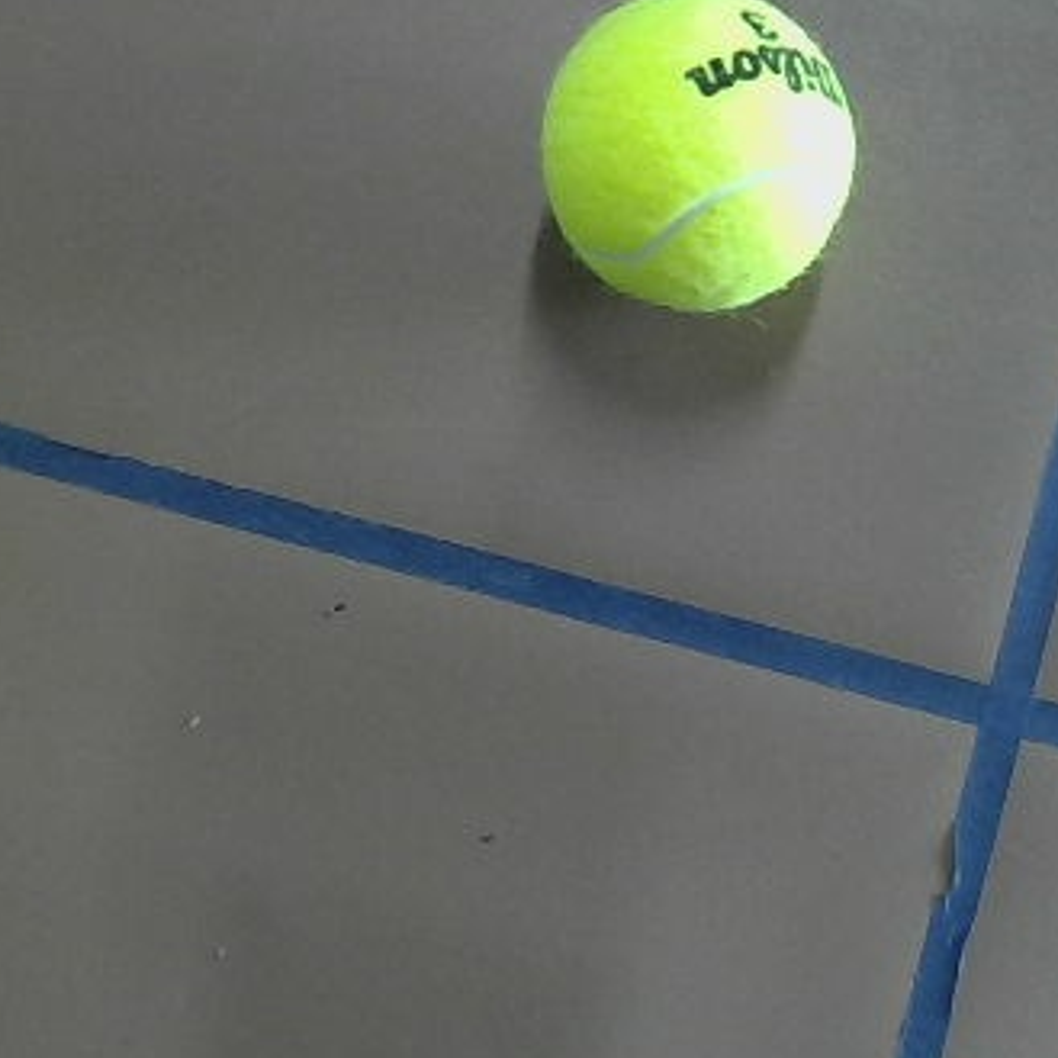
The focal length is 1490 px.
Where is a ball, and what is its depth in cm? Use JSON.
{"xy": [702, 123], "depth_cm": 29.6}
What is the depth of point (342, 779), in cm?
35.1
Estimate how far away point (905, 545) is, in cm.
35.2
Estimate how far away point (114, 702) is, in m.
0.353
